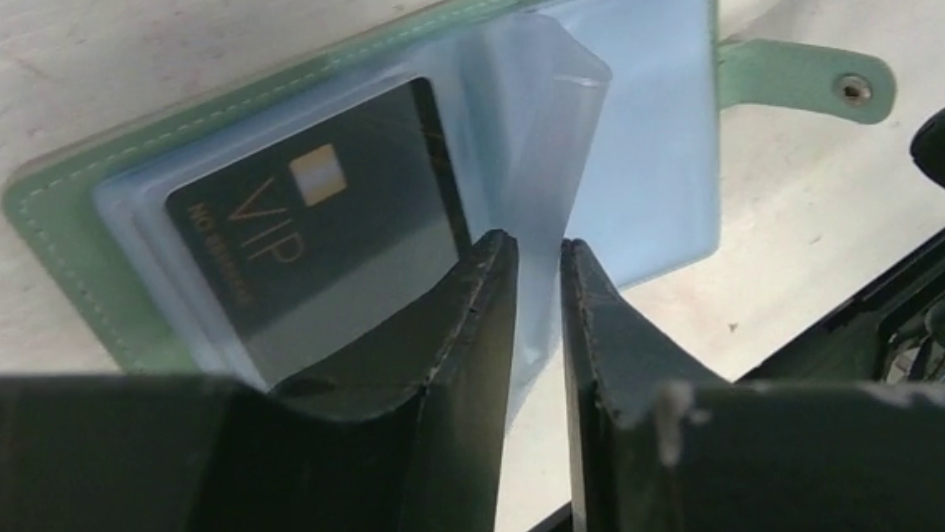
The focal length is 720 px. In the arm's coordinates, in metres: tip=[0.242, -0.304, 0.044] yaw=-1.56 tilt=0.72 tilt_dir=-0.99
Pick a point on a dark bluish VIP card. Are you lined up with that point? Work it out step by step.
Dark bluish VIP card: pixel (337, 200)
Going straight down, the gripper lands at: (475, 197)
Gap right in the image ≈ -0.032 m
Gap up in the image ≈ 0.012 m
Image right, in the arm's axes = (cos(yaw), sin(yaw)) = (cos(-1.56), sin(-1.56)) = (0.011, -1.000)
Image up, in the arm's axes = (-sin(yaw), cos(yaw)) = (1.000, 0.011)
Move = gap right × image right + gap up × image up = -0.032 × (0.011, -1.000) + 0.012 × (1.000, 0.011) = (0.012, 0.032) m
New position = tip + move = (0.242, -0.304) + (0.012, 0.032) = (0.254, -0.272) m
Distance to move = √(0.012² + 0.032²) = 0.034 m
Lined up (within 0.02 m)? 0.034 ≥ 0.02, so no
